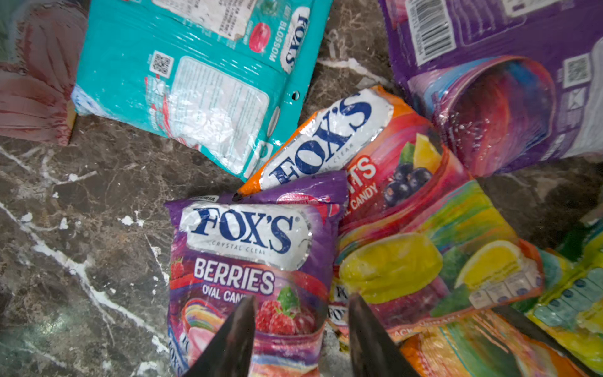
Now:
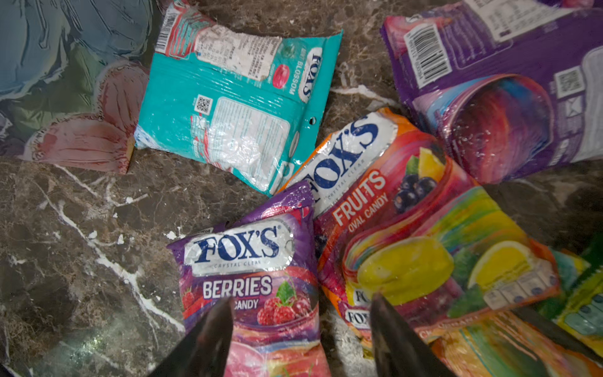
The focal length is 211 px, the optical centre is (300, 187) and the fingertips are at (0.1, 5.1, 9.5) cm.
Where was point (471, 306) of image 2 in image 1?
[455, 305]
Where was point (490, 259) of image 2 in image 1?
[480, 258]
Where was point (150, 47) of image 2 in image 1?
out of view
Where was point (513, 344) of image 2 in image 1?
[487, 338]
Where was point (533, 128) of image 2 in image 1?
[534, 120]
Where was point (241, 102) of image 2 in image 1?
[210, 65]
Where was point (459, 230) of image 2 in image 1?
[451, 228]
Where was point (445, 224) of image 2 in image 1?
[437, 220]
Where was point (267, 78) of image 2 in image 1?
[242, 38]
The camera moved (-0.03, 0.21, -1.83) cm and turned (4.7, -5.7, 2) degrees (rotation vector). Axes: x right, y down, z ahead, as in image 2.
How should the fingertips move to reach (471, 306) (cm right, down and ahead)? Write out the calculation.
Same point in image 1: (455, 305)
Lens distortion: small
With the camera's turn undone = (455, 305) rotated by (-4.7, 5.7, -2) degrees = (505, 334)
Parallax in x = 505 - 471 = 34 px
Pixels from centre = 505 - 300 = 205 px
Depth = (focal length * move right - pixels from centre * move ahead) / parallax = (211 * (-0.03) - 205 * (-1.83)) / 34 = (-6.33 - (-375.15)) / 34 = 368.82 / 34 = 10.8 cm
Right of the camera ~ 8.8 cm
Down from the camera ~ 5.6 cm
From the fingertips = (right, down, depth) - fingertips = (8.8, 5.6, 10.8) - (0.1, 5.1, 9.5) = (8.7, 0.5, 1.3) cm
Between the fingers? no
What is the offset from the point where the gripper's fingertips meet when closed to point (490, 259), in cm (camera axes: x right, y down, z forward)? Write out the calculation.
Same point in image 1: (480, 258)
Lens distortion: small
With the camera's turn undone = (480, 258) rotated by (-4.7, 5.7, -2) degrees = (530, 279)
Parallax in x = 530 - 490 = 40 px
Pixels from centre = 530 - 300 = 230 px
Depth = (focal length * move right - pixels from centre * move ahead) / parallax = (211 * (-0.03) - 230 * (-1.83)) / 40 = (-6.33 - (-420.9)) / 40 = 414.57 / 40 = 10.4 cm
Right of the camera ~ 9.4 cm
Down from the camera ~ 3.3 cm
From the fingertips = (right, down, depth) - fingertips = (9.4, 3.3, 10.4) - (0.1, 5.1, 9.5) = (9.3, -1.8, 0.9) cm
Between the fingers? no
